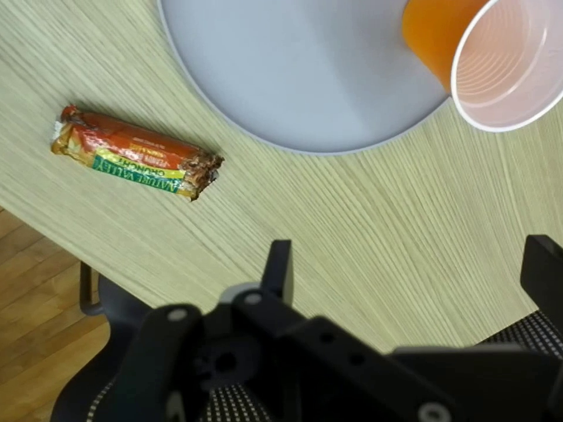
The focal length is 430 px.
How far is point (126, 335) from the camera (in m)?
0.826
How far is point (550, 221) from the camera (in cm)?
53.5
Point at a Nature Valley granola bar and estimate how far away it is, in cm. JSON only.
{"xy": [135, 153], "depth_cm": 33.2}
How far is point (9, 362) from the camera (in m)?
1.452
